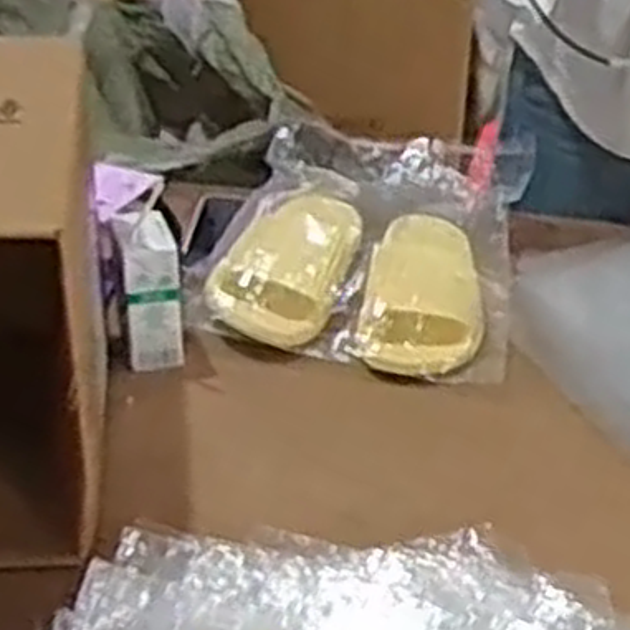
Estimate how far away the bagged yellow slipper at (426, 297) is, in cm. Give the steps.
Opposite edges: (418, 214), (419, 381)
Actual size across the view ≈ 14.4 cm
Size in the image = √((419 − 418)² + (381 − 214)²) = 167 px
Focal length ≈ 1200 px
Distance from the camera = focal length × actual size ÷ size in the image = 1200 × 14.4 ÷ 167 = 103.5 cm
